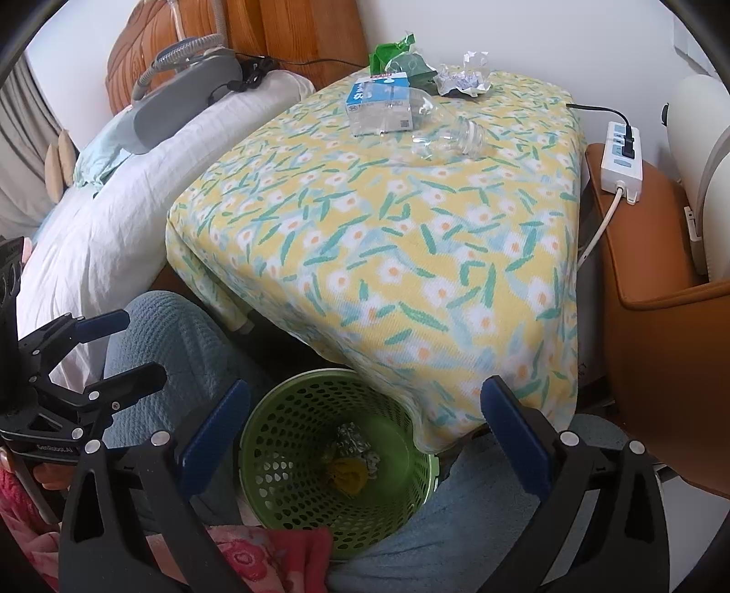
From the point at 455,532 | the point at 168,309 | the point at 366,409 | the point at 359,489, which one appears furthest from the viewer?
the point at 366,409

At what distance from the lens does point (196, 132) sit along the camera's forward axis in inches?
11.87

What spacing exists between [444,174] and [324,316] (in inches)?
5.68

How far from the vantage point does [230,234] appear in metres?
0.217

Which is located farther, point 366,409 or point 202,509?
point 366,409

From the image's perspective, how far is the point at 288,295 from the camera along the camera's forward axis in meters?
0.194

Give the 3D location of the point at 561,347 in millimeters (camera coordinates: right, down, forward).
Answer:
(120, 28, 139)

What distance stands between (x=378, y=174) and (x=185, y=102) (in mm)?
416

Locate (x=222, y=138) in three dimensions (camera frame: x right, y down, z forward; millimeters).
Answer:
(-204, -234, 319)

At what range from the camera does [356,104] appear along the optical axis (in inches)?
8.88

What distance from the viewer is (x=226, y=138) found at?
0.323 m

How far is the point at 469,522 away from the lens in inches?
5.36

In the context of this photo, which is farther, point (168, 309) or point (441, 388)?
point (168, 309)

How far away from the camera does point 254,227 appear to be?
210 mm

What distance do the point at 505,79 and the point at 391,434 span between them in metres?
0.702

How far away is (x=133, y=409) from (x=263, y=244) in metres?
0.222

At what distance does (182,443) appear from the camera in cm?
6.2
